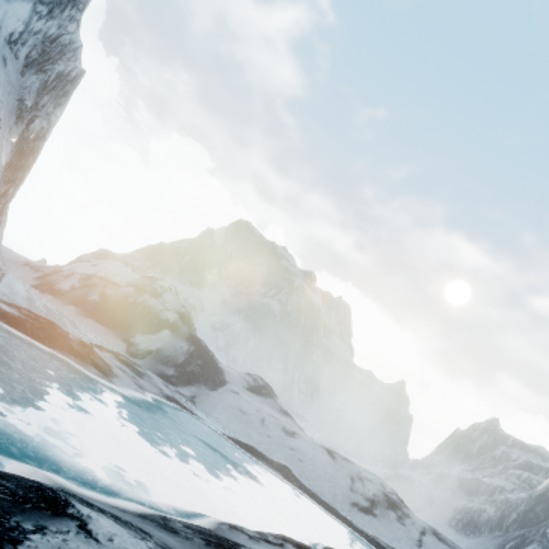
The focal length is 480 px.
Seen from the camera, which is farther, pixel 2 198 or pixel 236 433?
pixel 236 433

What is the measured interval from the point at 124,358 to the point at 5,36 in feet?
53.9

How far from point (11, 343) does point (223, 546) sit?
11.0m

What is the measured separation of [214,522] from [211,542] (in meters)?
2.83

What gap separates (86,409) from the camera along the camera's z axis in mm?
13593

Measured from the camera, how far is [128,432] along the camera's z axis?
14.3 m

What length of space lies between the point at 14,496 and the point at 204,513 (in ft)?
24.2

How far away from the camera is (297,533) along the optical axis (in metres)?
15.8

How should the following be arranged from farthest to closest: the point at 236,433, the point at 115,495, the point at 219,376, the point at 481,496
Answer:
the point at 481,496
the point at 219,376
the point at 236,433
the point at 115,495

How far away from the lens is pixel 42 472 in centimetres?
716

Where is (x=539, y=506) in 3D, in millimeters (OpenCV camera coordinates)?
(29105, 25514, 51666)

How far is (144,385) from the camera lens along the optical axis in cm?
2347

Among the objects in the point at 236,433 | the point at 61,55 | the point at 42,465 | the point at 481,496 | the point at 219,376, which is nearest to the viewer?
the point at 42,465

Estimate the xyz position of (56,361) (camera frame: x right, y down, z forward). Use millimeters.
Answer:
(-7404, 2988, 16569)

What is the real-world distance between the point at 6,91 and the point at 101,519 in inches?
881

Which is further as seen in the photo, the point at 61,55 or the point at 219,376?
the point at 219,376

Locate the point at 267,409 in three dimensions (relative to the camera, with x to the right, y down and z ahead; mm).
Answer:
(-484, 10394, 36694)

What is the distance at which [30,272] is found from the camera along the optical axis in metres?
38.4

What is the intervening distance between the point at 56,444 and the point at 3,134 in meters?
17.3

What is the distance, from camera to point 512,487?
6327 centimetres

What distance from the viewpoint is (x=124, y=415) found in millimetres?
15917

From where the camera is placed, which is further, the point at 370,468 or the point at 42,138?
the point at 370,468

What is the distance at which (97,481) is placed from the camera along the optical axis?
28.8 feet
